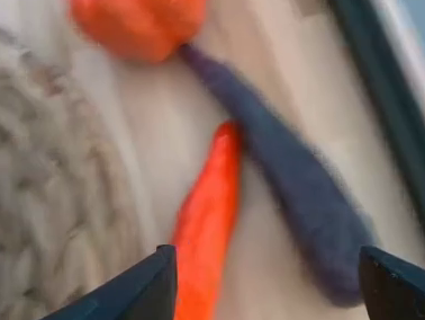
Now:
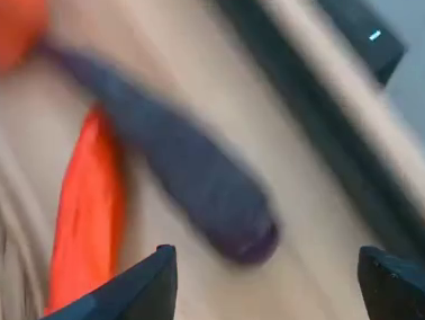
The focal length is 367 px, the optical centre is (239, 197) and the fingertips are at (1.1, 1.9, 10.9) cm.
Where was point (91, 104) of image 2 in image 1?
[224, 119]
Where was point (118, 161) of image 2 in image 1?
[241, 174]
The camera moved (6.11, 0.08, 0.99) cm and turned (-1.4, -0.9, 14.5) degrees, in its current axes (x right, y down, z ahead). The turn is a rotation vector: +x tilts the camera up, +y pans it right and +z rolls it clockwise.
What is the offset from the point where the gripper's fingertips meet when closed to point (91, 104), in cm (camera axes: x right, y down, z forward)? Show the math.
Match in image 1: (224, 119)
Lens distortion: small
Corrected for the turn = (224, 119) rotated by (1.4, 0.9, -14.5) degrees = (209, 115)
Disparity in x = 209 - 91 = 118 px
Pixels from centre = 209 - 239 = -30 px
Depth = (focal length * move right - pixels from centre * move ahead) / disparity = (367 * 6.11 - (-30) * 0.99) / 118 = (2242.37 - (-29.7)) / 118 = 2272.07 / 118 = 19.3 cm
Right of the camera = (x - centre x) * depth / focal length = (91 - 239) * 19.3 / 367 = -7.8 cm
Down from the camera = (y - centre y) * depth / focal length = (104 - 197) * 19.3 / 367 = -4.9 cm
From the fingertips = (right, down, depth) - fingertips = (-7.8, -4.9, 19.3) - (1.1, 1.9, 10.9) = (-8.9, -6.8, 8.4) cm
If I closed now, would that point be between the fingertips? no
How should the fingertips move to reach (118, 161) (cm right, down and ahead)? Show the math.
Match in image 1: (241, 174)
Lens distortion: small
Corrected for the turn = (241, 174) rotated by (1.4, 0.9, -14.5) degrees = (240, 165)
Disparity in x = 240 - 118 = 122 px
Pixels from centre = 240 - 239 = 1 px
Depth = (focal length * move right - pixels from centre * move ahead) / disparity = (367 * 6.11 - 1 * 0.99) / 122 = (2242.37 - 0.99) / 122 = 2241.38 / 122 = 18.4 cm
Right of the camera = (x - centre x) * depth / focal length = (118 - 239) * 18.4 / 367 = -6.1 cm
Down from the camera = (y - centre y) * depth / focal length = (161 - 197) * 18.4 / 367 = -1.8 cm
From the fingertips = (right, down, depth) - fingertips = (-6.1, -1.8, 18.4) - (1.1, 1.9, 10.9) = (-7.2, -3.7, 7.5) cm
If I closed now, would that point be between the fingertips? no
